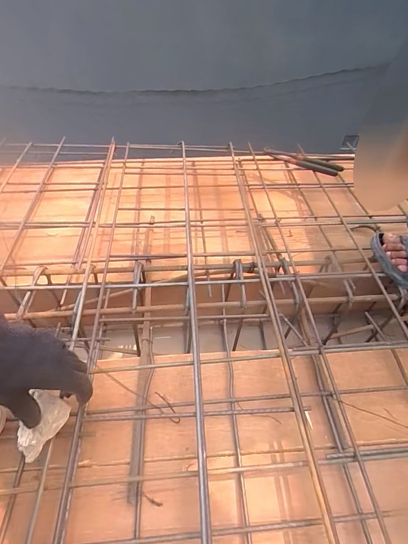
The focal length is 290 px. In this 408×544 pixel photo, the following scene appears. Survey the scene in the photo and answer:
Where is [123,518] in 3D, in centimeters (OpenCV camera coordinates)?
(-10.4, 32.0, 37.3)

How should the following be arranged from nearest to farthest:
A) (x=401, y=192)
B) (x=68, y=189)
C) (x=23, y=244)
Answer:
1. (x=23, y=244)
2. (x=68, y=189)
3. (x=401, y=192)

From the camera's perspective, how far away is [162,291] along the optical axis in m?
0.667

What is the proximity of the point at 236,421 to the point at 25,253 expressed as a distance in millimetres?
628

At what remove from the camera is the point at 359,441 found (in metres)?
0.433

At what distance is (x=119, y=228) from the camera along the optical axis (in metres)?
0.744

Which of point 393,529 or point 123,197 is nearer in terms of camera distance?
point 393,529

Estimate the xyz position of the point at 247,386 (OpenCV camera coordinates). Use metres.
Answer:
(0.073, 0.194, 0.489)

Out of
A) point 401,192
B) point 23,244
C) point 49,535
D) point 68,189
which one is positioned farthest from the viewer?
point 401,192

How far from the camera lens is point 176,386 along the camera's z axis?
1.584 feet

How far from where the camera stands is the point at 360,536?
0.374 meters

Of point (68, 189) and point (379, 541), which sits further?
point (68, 189)

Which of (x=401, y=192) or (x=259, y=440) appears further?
(x=401, y=192)

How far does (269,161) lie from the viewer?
35.48 inches

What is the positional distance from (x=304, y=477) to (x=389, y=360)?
0.858ft

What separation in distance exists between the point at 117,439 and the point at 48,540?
0.408ft

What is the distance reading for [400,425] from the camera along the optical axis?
45.9 centimetres

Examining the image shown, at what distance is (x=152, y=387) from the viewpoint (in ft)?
1.559

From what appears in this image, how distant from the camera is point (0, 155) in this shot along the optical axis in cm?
86.7

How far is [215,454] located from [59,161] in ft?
2.952

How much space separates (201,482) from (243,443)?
98 millimetres

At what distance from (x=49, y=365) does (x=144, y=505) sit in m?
0.222

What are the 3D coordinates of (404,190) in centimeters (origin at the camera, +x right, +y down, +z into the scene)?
(65.9, -26.9, 94.4)
